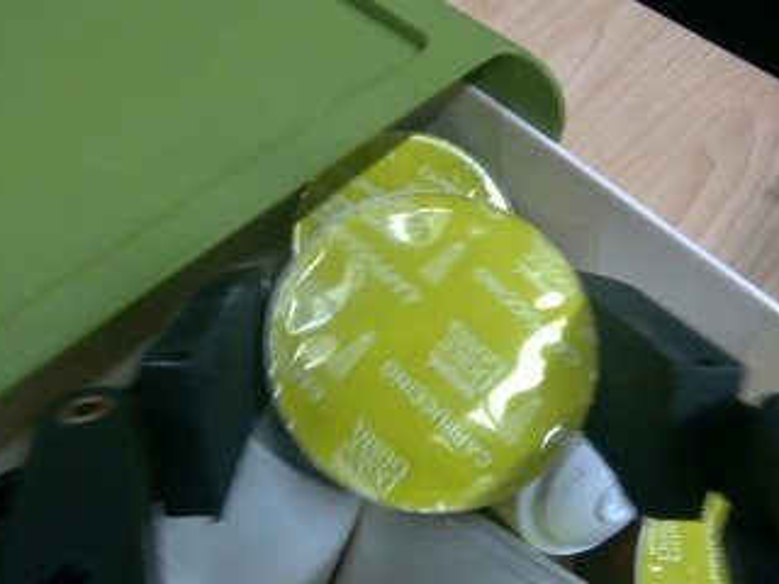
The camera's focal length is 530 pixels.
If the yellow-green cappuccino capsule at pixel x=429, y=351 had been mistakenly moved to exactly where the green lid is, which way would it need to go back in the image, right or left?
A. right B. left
A
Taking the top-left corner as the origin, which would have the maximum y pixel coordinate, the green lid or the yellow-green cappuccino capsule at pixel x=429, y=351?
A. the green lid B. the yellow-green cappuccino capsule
B
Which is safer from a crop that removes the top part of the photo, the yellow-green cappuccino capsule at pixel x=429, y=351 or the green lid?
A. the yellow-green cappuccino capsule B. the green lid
A
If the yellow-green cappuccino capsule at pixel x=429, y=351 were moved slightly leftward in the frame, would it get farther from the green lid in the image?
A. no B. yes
A
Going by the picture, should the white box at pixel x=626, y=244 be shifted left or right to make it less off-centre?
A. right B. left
B
